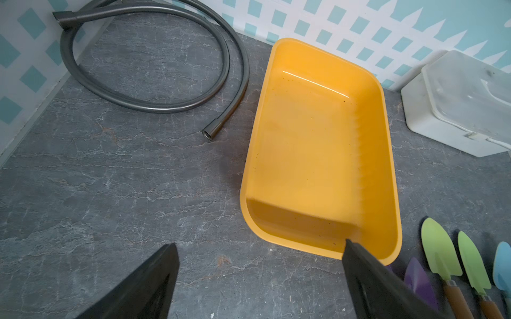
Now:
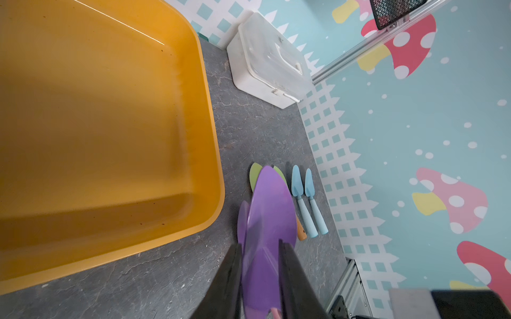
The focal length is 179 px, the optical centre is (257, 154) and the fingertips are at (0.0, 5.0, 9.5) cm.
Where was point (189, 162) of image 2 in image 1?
[359, 197]
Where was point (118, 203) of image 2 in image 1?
[308, 214]
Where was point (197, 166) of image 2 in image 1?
[368, 203]
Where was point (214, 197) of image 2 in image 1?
[388, 239]
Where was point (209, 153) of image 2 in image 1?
[386, 193]
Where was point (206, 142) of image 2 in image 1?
[383, 181]
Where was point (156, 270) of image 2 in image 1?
[325, 280]
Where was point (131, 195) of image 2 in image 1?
[315, 211]
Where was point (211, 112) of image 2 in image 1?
[391, 155]
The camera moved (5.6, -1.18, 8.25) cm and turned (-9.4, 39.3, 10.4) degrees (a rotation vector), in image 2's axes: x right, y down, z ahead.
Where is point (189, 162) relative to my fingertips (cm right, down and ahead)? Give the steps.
In image 1: (359, 197)
Lens distortion: small
Without the rotation = (359, 197) rotated by (9.4, -39.3, -10.4) degrees = (229, 157)
Disparity in x = 229 - 189 = 40 px
Pixels from centre = 229 - 257 = -28 px
Depth = (focal length · move right - pixels from centre · move ahead) / disparity = (179 · 5.6 - (-28) · 8.25) / 40 = (1002.4 - (-231)) / 40 = 1233.4 / 40 = 30.8 cm
Right of the camera ≈ -11.9 cm
Down from the camera ≈ 1.3 cm
From the fingertips = (right, down, depth) - fingertips = (-11.9, 1.3, 30.8) - (0.0, 5.0, 9.5) = (-11.9, -3.7, 21.3) cm
If I closed now, would that point be between the fingertips? no
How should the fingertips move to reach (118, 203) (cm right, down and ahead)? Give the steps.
In image 1: (308, 214)
Lens distortion: small
Without the rotation = (308, 214) rotated by (9.4, -39.3, -10.4) degrees = (188, 185)
Disparity in x = 188 - 118 = 70 px
Pixels from centre = 188 - 257 = -69 px
Depth = (focal length · move right - pixels from centre · move ahead) / disparity = (179 · 5.6 - (-69) · 8.25) / 70 = (1002.4 - (-569.25)) / 70 = 1571.65 / 70 = 22.5 cm
Right of the camera ≈ -17.6 cm
Down from the camera ≈ 5.7 cm
From the fingertips = (right, down, depth) - fingertips = (-17.6, 5.7, 22.5) - (0.0, 5.0, 9.5) = (-17.6, 0.7, 13.0) cm
If I closed now, would that point be between the fingertips? no
